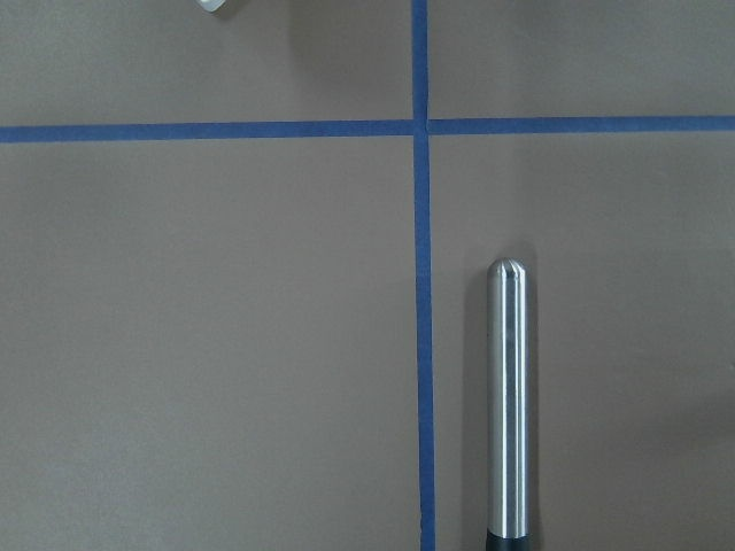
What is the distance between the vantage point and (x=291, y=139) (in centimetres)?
33.5

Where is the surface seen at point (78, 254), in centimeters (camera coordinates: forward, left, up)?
(33.5, 18.1, 1.5)

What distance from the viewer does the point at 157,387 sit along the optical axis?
34.1 cm

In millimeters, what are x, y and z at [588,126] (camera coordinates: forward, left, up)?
(341, -141, 97)

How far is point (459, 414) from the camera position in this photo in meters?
0.350

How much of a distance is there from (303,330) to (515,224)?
0.497 ft

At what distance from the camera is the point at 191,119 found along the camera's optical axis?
0.332 m

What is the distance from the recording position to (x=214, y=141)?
1.094 feet

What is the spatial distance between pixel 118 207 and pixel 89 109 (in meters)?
0.062

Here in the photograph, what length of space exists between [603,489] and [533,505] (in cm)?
4.8

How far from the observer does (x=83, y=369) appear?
33.9 cm

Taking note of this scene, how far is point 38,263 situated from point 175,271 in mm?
85

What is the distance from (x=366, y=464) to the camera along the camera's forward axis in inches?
13.75

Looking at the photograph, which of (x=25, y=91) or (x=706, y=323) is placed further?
(x=706, y=323)

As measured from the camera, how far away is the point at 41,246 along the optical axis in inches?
13.13

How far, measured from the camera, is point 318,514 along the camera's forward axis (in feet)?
1.149

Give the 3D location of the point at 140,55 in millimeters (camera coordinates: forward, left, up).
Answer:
(328, 140, 138)

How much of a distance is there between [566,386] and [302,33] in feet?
0.923

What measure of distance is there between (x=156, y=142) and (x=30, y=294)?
124 millimetres
